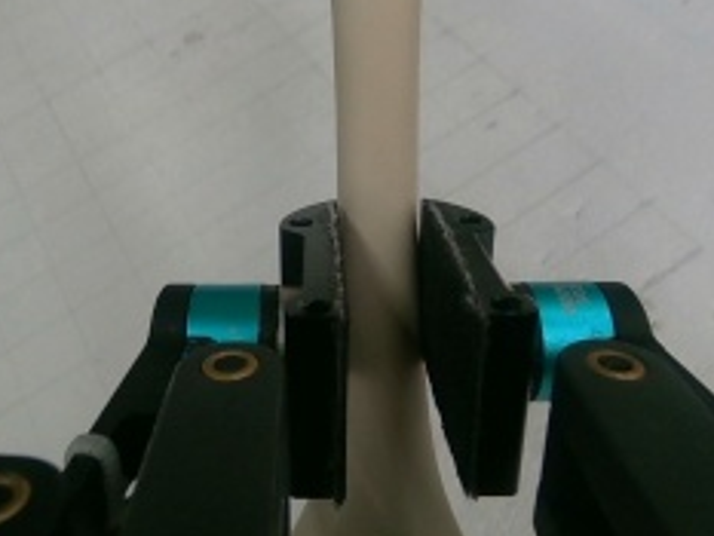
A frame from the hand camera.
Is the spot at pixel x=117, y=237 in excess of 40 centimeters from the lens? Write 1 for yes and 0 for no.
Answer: 0
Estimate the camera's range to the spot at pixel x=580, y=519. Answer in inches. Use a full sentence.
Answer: The distance from the camera to the spot at pixel x=580, y=519 is 2.7 inches.
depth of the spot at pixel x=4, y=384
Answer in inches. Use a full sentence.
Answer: Seen from the camera, the spot at pixel x=4, y=384 lies at a depth of 7.9 inches.
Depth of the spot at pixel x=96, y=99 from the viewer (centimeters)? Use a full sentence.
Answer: In camera coordinates, the spot at pixel x=96, y=99 has a depth of 25.5 centimeters.
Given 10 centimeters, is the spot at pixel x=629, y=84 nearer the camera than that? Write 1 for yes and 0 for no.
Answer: 0
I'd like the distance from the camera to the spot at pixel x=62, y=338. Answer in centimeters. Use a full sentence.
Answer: Relative to the camera, the spot at pixel x=62, y=338 sits at a depth of 20.6 centimeters.
